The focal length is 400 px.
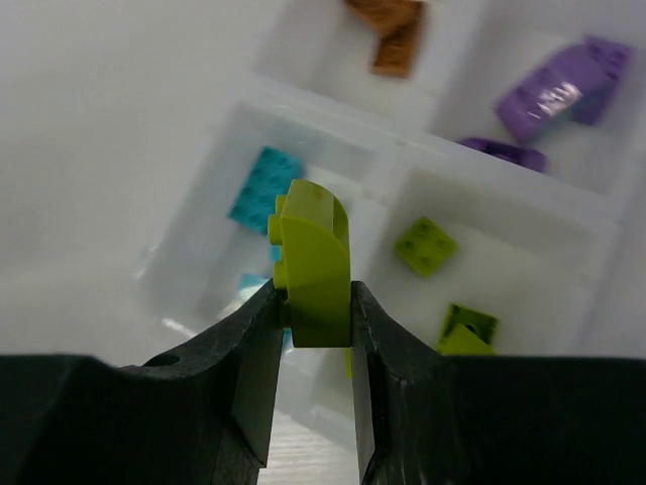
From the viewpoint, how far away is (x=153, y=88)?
35.8 cm

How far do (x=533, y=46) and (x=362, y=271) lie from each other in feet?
0.76

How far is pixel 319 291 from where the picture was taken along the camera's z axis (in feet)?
0.42

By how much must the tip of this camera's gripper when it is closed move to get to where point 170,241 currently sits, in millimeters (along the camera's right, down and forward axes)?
(-95, -17, 98)

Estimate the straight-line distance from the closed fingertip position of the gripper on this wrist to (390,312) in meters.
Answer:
0.14

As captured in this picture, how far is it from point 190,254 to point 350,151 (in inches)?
5.13

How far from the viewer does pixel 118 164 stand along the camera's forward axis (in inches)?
13.74

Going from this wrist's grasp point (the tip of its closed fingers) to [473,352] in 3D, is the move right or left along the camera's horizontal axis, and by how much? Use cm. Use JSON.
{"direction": "right", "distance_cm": 8.5}

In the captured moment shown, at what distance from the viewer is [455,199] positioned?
0.23 metres

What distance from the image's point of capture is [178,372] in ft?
0.22

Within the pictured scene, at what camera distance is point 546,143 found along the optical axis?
0.28m

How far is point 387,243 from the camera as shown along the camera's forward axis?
0.29 m

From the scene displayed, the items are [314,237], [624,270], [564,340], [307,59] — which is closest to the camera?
[314,237]

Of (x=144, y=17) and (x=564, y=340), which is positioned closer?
(x=564, y=340)

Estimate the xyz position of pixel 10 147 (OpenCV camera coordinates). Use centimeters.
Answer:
(-30.7, -8.9, 37.5)

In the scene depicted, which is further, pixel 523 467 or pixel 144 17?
pixel 144 17

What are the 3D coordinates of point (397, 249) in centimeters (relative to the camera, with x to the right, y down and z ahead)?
(4.6, 0.6, 27.6)

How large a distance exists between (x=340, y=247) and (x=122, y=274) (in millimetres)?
273

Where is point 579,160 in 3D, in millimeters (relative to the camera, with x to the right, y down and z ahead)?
(175, -56, 277)

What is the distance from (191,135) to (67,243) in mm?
144

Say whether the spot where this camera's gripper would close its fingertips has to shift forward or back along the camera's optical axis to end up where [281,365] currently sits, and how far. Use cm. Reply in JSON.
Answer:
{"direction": "forward", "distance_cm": 6.9}

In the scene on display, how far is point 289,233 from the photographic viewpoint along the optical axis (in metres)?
0.12

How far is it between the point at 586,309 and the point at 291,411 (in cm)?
16.8

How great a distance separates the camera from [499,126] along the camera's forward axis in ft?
0.96

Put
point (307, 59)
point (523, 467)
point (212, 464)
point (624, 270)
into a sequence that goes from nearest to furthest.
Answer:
point (523, 467)
point (212, 464)
point (624, 270)
point (307, 59)

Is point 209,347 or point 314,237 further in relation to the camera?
point 314,237
